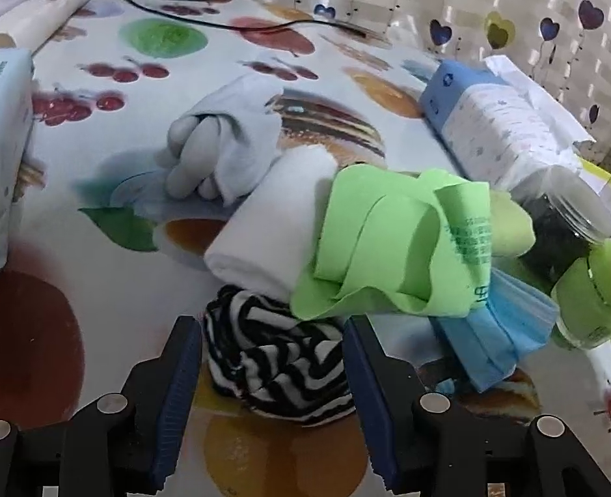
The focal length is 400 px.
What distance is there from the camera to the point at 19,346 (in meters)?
0.125

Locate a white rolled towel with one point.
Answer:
(263, 222)

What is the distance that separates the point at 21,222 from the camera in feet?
0.516

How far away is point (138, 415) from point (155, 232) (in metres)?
0.122

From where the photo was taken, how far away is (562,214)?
22.6 centimetres

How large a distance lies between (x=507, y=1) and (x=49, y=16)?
2.443 ft

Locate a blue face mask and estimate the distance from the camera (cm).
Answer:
(491, 333), 16.9 cm

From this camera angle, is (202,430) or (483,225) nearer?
(202,430)

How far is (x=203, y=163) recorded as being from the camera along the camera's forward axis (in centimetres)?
17.6

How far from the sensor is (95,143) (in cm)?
20.5

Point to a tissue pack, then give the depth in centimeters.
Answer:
(491, 125), 27.0 centimeters

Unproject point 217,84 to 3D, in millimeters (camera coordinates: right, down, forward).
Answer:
(-66, -125, 284)

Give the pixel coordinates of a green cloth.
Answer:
(388, 236)

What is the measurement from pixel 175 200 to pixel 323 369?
0.117 m

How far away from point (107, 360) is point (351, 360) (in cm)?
9.3

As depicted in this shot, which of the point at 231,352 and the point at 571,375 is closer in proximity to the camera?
the point at 231,352

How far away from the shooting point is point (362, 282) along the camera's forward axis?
15.5 cm

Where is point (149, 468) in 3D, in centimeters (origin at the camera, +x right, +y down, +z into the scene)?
(-2.8, 4.2, 6.4)

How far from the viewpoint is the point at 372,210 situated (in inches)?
6.80

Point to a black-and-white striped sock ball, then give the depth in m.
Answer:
[277,359], 0.136 m

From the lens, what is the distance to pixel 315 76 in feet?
1.124

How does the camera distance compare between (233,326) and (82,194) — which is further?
(82,194)
